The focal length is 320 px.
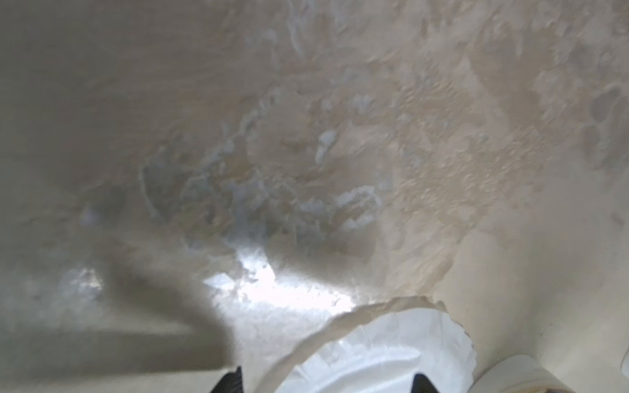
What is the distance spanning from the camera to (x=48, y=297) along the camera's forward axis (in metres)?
0.075

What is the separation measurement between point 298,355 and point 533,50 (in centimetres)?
12.0

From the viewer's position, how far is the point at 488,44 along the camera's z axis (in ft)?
0.301

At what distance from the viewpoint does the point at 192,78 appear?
0.231 ft

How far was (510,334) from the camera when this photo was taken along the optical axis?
0.151 m

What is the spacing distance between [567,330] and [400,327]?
0.125 meters

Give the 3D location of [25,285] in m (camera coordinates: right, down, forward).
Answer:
(-0.064, 0.019, 0.072)

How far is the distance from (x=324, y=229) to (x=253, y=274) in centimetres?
2.4

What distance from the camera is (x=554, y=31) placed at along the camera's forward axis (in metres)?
0.098

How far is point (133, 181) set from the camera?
0.073 metres

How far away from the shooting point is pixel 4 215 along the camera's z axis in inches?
2.63

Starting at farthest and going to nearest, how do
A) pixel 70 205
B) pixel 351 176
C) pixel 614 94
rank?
pixel 614 94 → pixel 351 176 → pixel 70 205

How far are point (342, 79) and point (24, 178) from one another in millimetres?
71

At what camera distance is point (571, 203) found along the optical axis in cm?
13.2

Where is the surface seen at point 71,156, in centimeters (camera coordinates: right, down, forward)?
(-5.0, -0.7, 6.8)

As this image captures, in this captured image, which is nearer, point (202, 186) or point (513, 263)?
point (202, 186)

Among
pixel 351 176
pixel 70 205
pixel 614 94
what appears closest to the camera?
pixel 70 205

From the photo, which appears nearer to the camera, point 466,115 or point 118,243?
point 118,243

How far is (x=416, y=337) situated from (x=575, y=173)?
91 mm

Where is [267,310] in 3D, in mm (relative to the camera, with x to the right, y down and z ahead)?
(-14, 33, 96)

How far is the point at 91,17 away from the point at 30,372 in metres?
0.079

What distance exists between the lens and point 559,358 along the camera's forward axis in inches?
7.07

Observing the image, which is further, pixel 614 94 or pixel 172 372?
pixel 614 94
